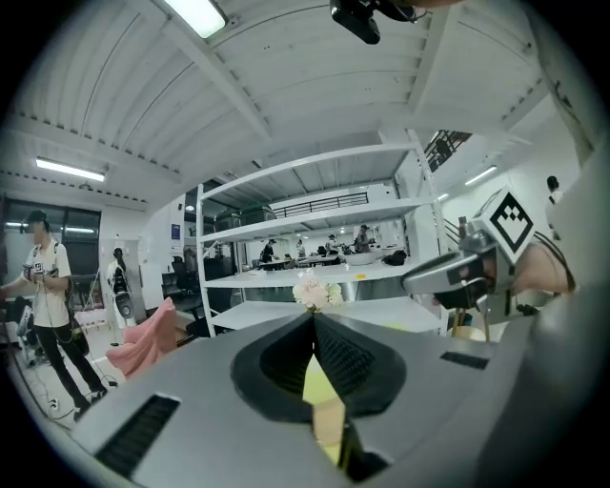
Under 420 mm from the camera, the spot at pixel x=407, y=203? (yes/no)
No.
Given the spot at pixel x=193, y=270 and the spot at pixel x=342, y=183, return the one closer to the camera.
The spot at pixel x=342, y=183.
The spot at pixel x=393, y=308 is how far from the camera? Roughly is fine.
1087 mm.
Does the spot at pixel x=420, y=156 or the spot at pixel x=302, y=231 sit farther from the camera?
The spot at pixel x=302, y=231.
